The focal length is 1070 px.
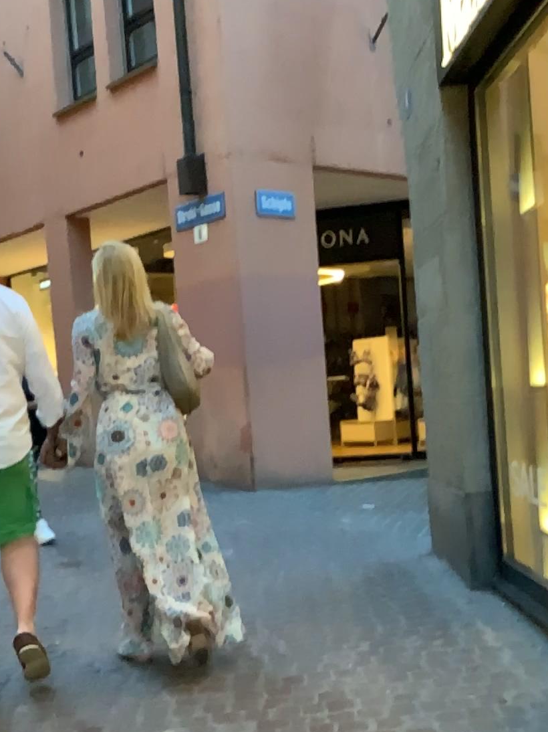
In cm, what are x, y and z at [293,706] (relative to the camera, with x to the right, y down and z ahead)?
(7, 117, 363)

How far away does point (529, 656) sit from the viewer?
157 inches

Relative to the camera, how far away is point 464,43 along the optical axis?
14.4 feet

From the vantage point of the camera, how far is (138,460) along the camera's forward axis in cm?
412

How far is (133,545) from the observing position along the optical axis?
4.09 m

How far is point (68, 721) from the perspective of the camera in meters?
3.64

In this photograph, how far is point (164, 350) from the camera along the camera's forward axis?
13.8 feet

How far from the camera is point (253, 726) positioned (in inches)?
137

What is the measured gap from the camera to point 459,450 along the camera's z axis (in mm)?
4954

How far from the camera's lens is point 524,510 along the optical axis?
4.57m
